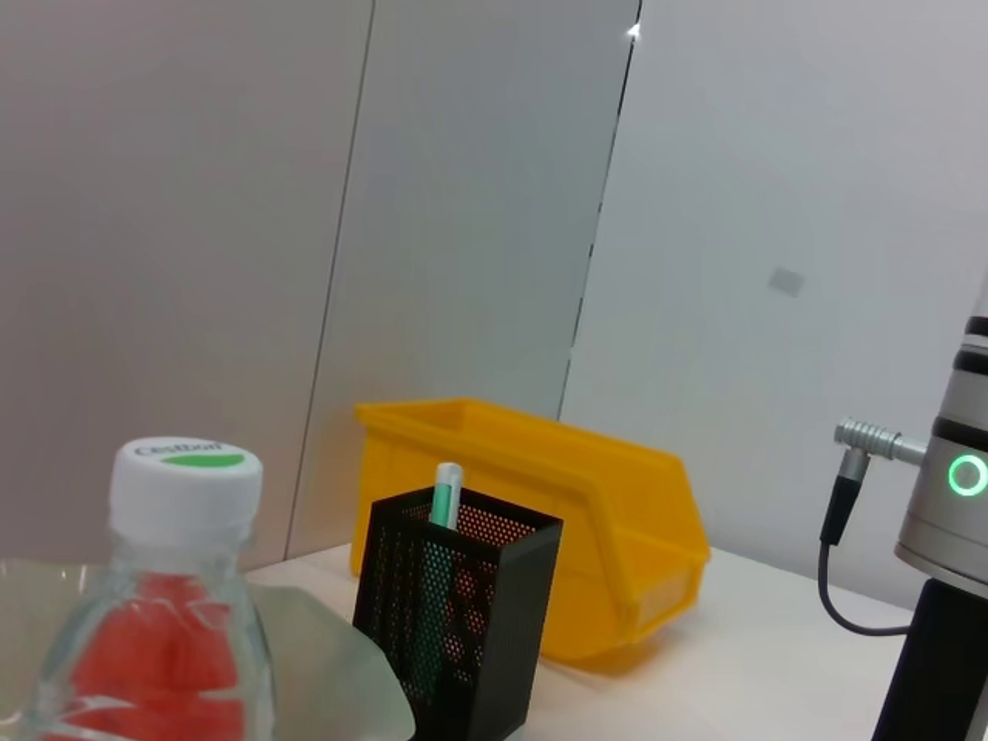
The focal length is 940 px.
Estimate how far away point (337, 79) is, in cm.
60.1
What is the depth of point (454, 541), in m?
0.43
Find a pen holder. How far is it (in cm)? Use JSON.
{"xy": [457, 629], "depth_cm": 43.0}
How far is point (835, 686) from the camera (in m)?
0.62
